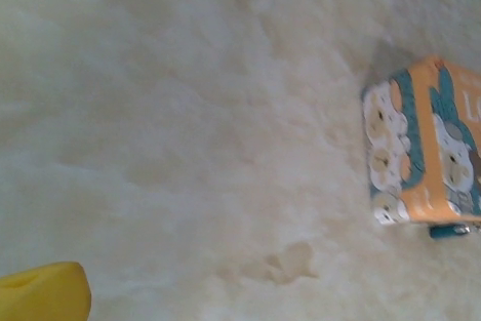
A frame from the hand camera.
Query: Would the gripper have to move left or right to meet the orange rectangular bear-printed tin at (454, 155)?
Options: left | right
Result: right
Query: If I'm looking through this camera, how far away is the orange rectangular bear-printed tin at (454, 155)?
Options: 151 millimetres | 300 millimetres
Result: 300 millimetres
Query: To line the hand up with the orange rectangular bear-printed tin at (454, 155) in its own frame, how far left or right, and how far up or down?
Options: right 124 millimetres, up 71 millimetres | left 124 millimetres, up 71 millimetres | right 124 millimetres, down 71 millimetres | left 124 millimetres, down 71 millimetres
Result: right 124 millimetres, down 71 millimetres
